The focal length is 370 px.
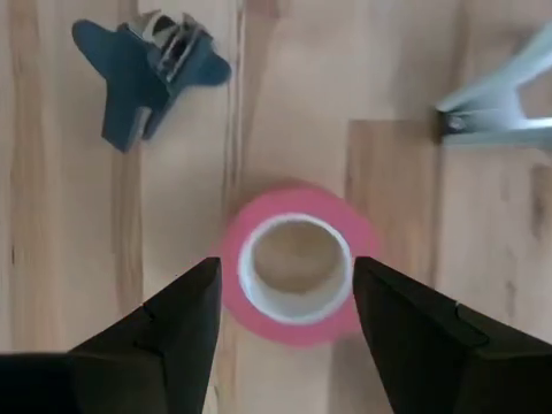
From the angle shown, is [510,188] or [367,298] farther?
[510,188]

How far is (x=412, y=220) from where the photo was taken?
0.528 ft

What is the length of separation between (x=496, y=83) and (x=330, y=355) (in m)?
0.131

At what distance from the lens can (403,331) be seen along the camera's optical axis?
79 mm

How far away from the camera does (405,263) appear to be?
0.164m

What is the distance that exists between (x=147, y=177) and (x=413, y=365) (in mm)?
128

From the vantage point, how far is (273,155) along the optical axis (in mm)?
158

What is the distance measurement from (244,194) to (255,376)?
0.286 ft

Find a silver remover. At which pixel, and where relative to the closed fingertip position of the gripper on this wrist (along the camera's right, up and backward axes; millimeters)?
(492, 102), offset (75, 57, -31)

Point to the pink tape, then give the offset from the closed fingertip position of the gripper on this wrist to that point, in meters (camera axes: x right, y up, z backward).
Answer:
[297, 262], offset (0.004, -0.006, -0.056)

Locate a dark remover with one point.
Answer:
[147, 63]

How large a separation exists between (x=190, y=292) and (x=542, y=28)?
165 millimetres

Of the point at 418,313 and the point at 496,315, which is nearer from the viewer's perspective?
the point at 418,313

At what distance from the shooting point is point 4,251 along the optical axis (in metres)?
0.169

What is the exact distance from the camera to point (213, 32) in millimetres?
151

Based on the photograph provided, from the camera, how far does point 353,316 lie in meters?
0.163

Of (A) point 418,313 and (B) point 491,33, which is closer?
(A) point 418,313

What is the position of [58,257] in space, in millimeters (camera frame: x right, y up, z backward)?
(-103, -24, -169)

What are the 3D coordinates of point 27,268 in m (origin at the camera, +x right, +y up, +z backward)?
(-0.119, -0.029, -0.170)

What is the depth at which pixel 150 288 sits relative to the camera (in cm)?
17.0
